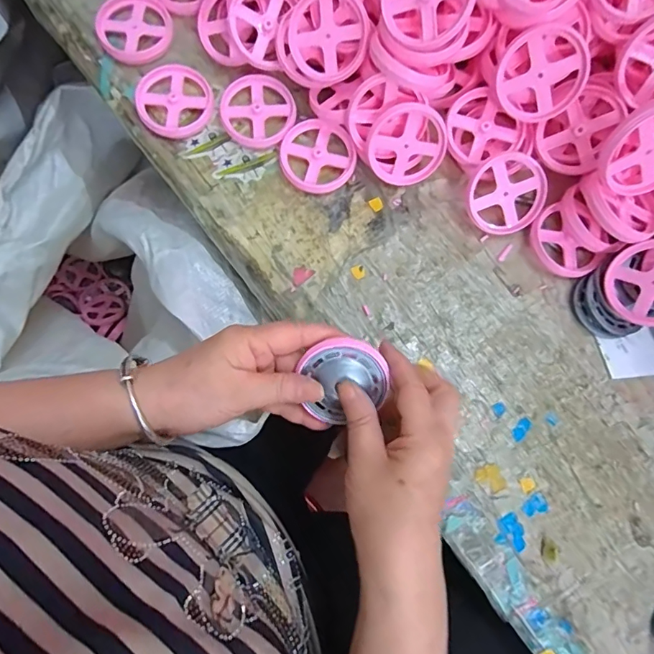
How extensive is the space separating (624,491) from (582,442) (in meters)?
0.05

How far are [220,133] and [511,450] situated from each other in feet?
1.19

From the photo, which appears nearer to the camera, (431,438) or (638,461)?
(431,438)

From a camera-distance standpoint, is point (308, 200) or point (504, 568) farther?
point (308, 200)

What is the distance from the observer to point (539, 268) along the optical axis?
39.0 centimetres

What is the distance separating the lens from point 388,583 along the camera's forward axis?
0.818 feet

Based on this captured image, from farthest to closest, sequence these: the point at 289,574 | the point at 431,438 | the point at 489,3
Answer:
the point at 489,3 → the point at 289,574 → the point at 431,438

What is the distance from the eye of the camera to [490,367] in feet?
1.22

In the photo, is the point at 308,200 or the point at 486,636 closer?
the point at 308,200

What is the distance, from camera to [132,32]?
406 mm

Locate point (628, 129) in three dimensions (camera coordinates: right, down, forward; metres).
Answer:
(0.207, -0.136, 0.313)

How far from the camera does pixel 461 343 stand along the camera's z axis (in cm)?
37.4

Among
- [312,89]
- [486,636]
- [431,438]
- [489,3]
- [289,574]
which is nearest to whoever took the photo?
[431,438]

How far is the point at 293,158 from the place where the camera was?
15.53 inches

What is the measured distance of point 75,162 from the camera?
1.863 feet

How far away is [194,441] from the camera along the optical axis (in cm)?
35.1

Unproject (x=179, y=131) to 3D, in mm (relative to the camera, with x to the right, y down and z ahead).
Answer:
(-129, -170, 397)

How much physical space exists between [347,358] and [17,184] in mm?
448

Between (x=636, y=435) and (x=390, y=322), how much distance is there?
0.22 m

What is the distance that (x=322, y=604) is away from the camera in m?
0.45

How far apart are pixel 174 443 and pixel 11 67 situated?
56.0cm

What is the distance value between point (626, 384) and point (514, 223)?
0.16m

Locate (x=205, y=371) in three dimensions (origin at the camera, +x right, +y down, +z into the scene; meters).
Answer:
(-0.076, 0.028, 0.287)
